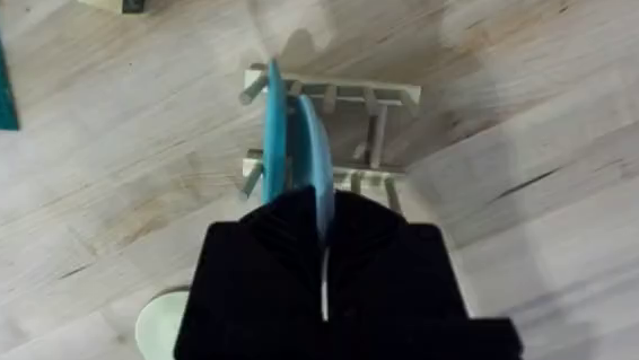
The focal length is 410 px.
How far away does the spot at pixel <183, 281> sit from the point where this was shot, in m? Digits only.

0.384

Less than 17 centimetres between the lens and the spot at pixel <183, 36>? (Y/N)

N.

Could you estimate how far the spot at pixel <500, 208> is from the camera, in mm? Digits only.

339

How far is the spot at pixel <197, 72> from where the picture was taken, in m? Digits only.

0.309

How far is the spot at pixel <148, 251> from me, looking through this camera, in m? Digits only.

0.372

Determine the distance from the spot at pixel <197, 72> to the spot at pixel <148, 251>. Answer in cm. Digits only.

16.9

